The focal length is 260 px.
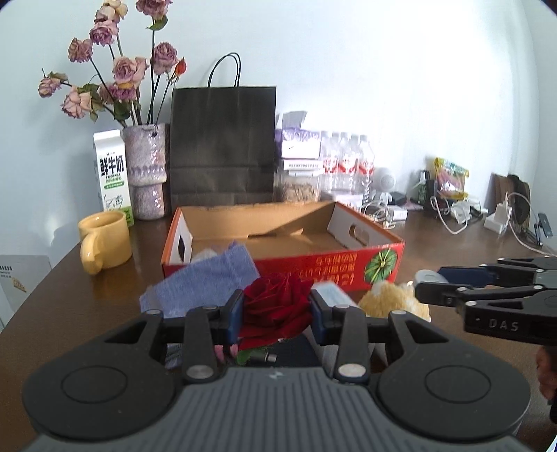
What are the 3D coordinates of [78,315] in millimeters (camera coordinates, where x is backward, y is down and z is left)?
(-260, 111, 265)

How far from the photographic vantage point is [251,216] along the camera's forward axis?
1.666 ft

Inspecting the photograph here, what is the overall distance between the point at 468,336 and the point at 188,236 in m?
0.481

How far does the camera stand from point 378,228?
40.9 cm

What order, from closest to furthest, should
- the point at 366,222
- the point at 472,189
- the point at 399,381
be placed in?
the point at 399,381 → the point at 366,222 → the point at 472,189

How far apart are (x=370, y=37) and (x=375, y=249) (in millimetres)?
726

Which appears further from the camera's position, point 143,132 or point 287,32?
point 287,32

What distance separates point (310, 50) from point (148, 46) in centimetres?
46.5

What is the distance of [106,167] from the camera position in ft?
1.569

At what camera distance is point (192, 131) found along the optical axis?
558mm

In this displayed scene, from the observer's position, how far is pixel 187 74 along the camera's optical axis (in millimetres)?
581

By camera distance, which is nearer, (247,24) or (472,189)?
(247,24)

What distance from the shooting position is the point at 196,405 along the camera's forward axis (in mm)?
45

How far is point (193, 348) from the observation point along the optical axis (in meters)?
0.069

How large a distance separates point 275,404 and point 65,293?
41.4 centimetres

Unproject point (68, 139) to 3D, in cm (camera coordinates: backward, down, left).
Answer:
(-56.4, -28.3, 63.4)

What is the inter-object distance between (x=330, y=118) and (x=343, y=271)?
0.539m

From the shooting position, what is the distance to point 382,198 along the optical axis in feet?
2.529

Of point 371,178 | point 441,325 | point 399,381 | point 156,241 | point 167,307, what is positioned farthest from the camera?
point 371,178

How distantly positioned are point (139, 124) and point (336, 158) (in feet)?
1.747

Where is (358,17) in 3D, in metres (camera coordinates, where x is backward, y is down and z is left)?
(-0.583, -0.682, -0.259)

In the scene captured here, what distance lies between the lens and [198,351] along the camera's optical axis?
0.068 m
